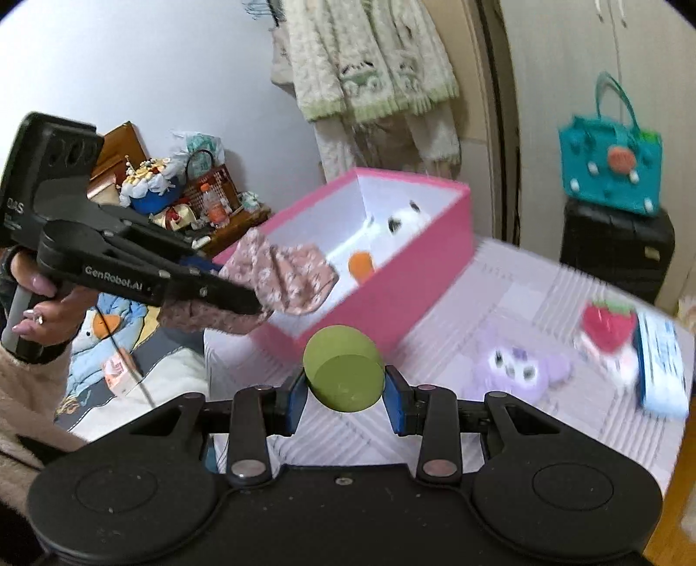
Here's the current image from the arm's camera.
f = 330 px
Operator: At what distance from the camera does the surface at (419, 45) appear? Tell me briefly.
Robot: The range from the camera to the surface at (419, 45) is 30.9 in.
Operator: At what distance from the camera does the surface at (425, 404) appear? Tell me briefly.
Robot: The range from the camera to the surface at (425, 404) is 4.3 in.
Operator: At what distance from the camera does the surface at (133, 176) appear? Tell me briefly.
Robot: The range from the camera to the surface at (133, 176) is 36.3 in.
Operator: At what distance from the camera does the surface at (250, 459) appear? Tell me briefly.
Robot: The range from the camera to the surface at (250, 459) is 2.5 in.
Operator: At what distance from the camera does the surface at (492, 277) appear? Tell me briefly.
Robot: The range from the camera to the surface at (492, 277) is 14.9 in.
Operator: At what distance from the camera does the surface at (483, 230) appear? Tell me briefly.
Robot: The range from the camera to the surface at (483, 230) is 50.9 in.
